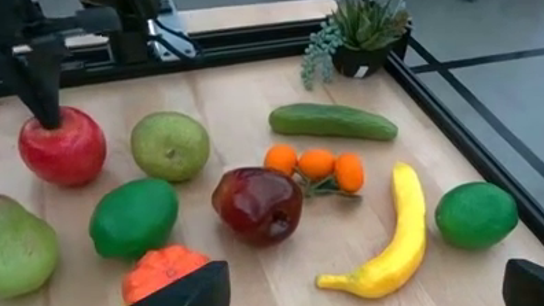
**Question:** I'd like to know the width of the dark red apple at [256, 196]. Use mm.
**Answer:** Somewhere near 84 mm.

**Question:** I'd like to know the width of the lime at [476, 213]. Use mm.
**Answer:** Somewhere near 79 mm.

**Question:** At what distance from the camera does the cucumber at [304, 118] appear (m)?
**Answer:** The cucumber at [304, 118] sits about 0.550 m away.

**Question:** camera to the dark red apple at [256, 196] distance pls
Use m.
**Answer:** The dark red apple at [256, 196] sits about 0.406 m away.

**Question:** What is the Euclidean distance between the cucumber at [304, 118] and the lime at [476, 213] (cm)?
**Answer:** They're about 23.7 cm apart.

